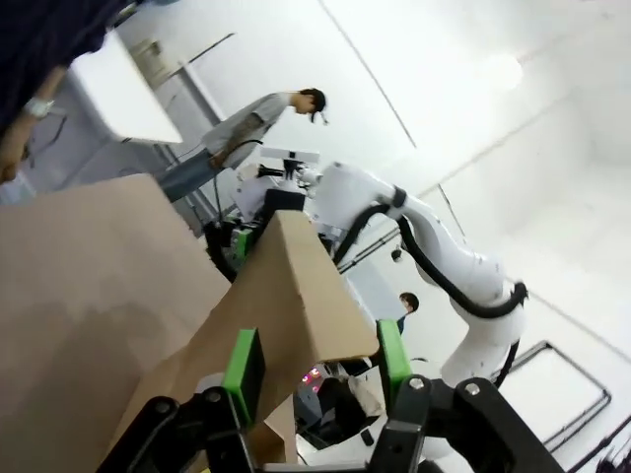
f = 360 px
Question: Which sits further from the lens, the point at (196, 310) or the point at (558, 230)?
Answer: Probably the point at (558, 230).

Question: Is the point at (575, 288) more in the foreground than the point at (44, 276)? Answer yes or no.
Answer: No

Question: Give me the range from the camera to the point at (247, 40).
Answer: Approximately 3.40 m.

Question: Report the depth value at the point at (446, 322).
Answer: It's about 3.87 m away.

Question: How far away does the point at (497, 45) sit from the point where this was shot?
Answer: The camera is 3.65 m from the point at (497, 45).

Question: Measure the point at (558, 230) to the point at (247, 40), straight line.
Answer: ~4.38 m

